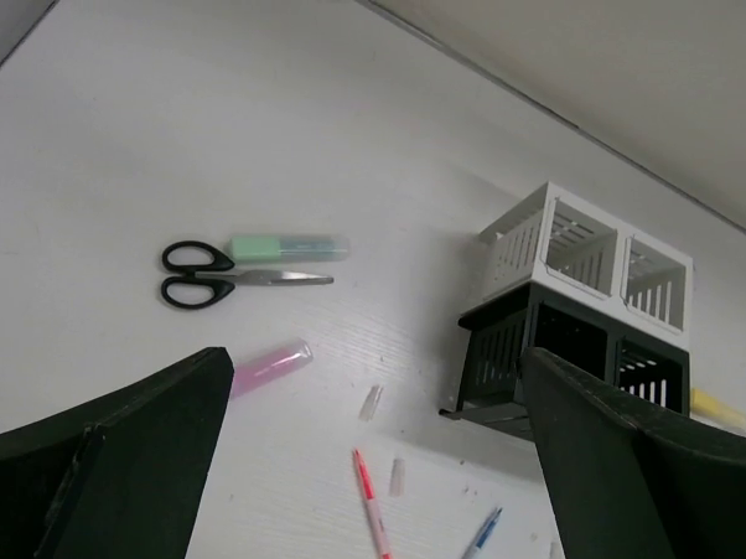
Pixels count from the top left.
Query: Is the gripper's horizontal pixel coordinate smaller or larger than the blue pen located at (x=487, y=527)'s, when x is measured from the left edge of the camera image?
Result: smaller
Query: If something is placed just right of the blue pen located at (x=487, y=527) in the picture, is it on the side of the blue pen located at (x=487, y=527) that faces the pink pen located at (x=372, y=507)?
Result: no
